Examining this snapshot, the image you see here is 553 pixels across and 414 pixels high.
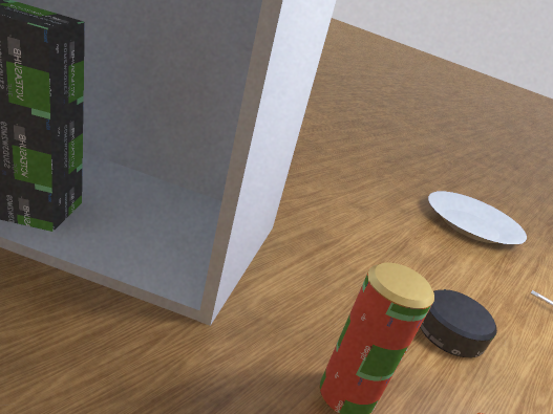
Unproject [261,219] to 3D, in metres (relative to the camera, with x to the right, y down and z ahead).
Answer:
(-0.016, 0.016, 0.501)

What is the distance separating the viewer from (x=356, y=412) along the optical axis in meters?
0.350

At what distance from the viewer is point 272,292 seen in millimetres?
486

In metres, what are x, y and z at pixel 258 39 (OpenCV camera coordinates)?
(-0.011, -0.111, 0.305)

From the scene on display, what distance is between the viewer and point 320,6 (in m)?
0.417

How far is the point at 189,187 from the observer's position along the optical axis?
626mm

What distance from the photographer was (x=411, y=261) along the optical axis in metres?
0.628

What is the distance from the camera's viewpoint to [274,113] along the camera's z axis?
0.379 m

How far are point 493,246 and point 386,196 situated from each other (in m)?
0.212

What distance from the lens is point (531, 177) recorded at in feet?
4.095

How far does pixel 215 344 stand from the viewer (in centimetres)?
39.9

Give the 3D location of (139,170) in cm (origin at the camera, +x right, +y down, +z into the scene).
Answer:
(-19.2, -4.9, 63.7)

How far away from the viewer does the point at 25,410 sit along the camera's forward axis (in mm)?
305
